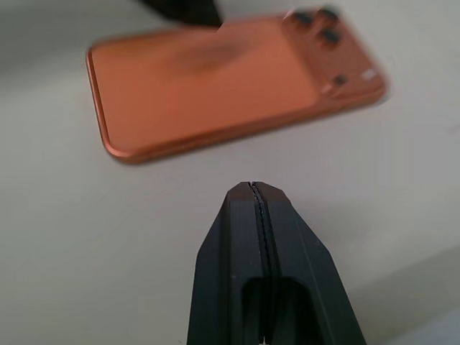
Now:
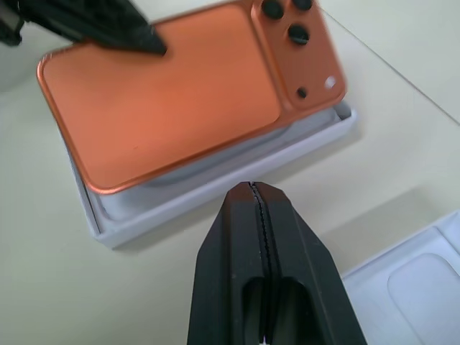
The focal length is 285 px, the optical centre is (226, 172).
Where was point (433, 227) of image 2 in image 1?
out of view
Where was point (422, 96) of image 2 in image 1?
out of view
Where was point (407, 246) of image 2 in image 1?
out of view
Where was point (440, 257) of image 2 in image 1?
out of view
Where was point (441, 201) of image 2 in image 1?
out of view
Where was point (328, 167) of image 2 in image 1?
out of view
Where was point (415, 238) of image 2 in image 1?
out of view
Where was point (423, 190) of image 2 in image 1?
out of view
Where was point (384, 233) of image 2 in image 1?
out of view
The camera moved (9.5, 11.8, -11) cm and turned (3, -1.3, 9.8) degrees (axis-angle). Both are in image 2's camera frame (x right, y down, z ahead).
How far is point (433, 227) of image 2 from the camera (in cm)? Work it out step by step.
In image 1: out of view, so can't triangulate
Depth by eye ≈ 17.4 cm
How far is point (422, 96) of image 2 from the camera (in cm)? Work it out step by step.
In image 1: out of view, so can't triangulate
Depth by eye ≈ 22.6 cm
